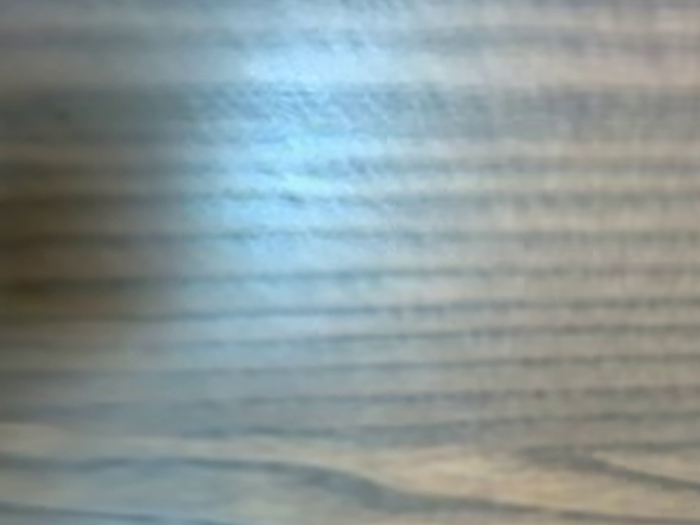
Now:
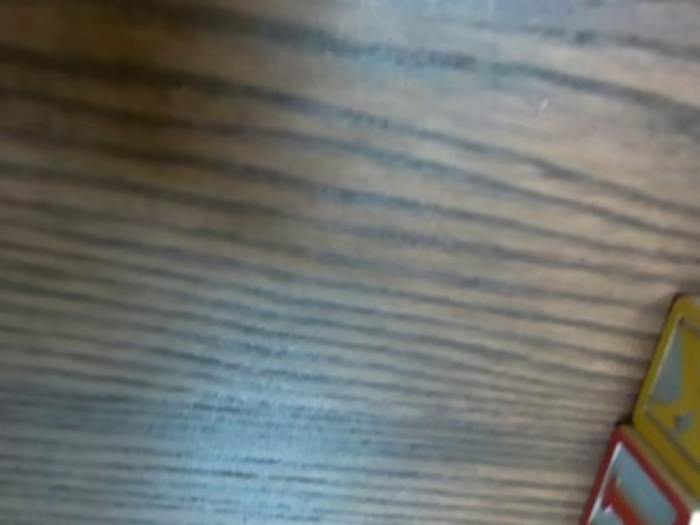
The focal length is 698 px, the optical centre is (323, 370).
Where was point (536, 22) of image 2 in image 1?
[179, 426]
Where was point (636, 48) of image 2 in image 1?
[264, 433]
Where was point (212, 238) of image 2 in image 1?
out of view
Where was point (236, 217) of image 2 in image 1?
out of view
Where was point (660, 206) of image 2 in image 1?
out of view
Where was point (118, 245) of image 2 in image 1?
out of view
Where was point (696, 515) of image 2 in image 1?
out of view
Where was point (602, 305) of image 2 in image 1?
out of view
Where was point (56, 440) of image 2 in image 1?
out of view
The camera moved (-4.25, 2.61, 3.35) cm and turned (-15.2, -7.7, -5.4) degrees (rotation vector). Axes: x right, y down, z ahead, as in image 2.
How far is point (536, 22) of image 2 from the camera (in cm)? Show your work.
Match in image 1: (179, 426)
Lens distortion: small
Without the rotation = (179, 426) rotated by (15.2, 7.7, 5.4) degrees = (278, 230)
Shift in x = 278 - 536 = -258 px
Pixels from centre = 278 - 323 = -45 px
Depth = (focal length * move right - pixels from centre * move ahead) / shift = (698 * (-4.25) - (-45) * 3.35) / (-258) = (-2966.5 - (-150.75)) / (-258) = -2815.75 / (-258) = 10.9 cm
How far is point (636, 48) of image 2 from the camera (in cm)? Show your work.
Match in image 1: (264, 433)
Lens distortion: small
Without the rotation = (264, 433) rotated by (15.2, 7.7, 5.4) degrees = (361, 245)
Shift in x = 361 - 636 = -275 px
Pixels from centre = 361 - 323 = 38 px
Depth = (focal length * move right - pixels from centre * move ahead) / shift = (698 * (-4.25) - 38 * 3.35) / (-275) = (-2966.5 - 127.3) / (-275) = -3093.8 / (-275) = 11.3 cm
